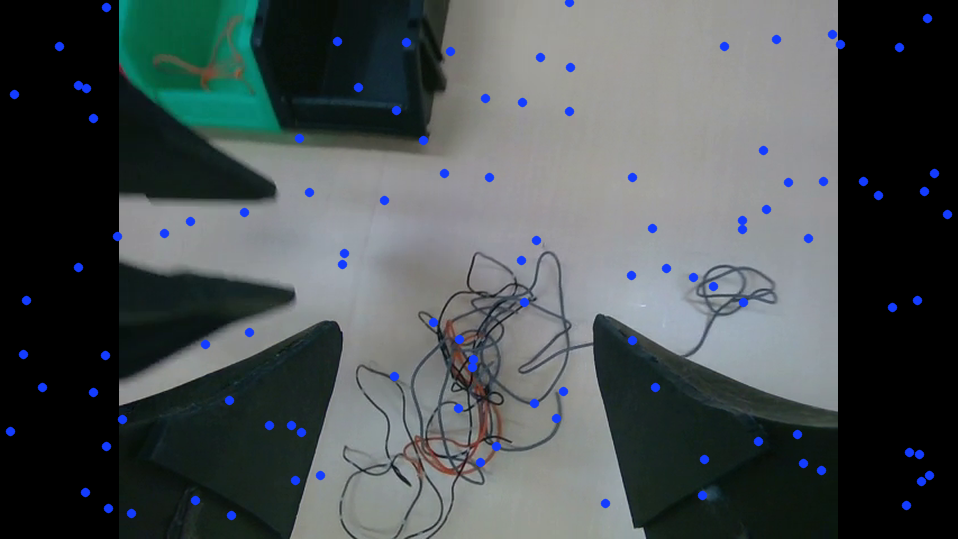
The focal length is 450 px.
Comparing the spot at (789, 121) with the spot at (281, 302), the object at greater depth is the spot at (789, 121).
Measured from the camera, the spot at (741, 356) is 12 in away.
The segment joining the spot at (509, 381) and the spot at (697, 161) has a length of 8 in.
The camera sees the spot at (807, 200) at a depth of 12 in.
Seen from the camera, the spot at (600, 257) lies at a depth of 13 in.
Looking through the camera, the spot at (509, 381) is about 13 in away.
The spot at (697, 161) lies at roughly 13 in from the camera.
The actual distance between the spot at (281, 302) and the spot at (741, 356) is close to 11 in.
